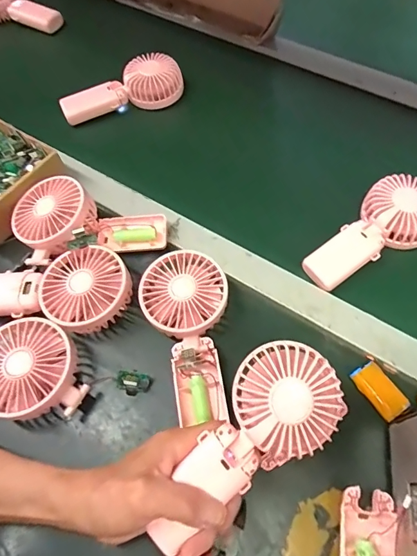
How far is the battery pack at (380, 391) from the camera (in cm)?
37.7
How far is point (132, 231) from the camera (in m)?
0.460
